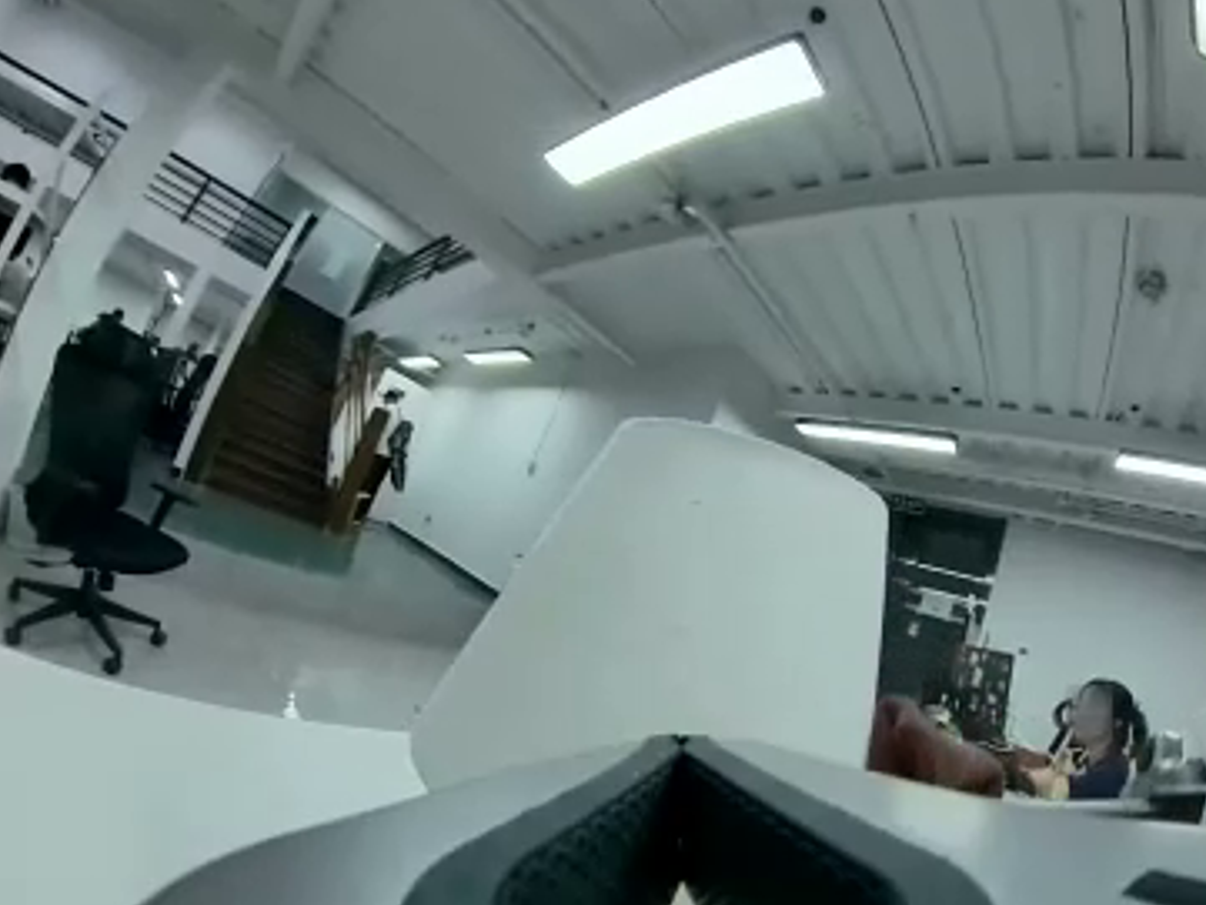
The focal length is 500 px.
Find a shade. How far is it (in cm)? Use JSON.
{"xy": [689, 589], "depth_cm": 17.6}
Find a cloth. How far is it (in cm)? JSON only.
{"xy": [940, 743], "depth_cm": 20.2}
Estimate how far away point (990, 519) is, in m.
4.159
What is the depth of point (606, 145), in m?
1.648
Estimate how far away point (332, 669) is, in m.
2.215
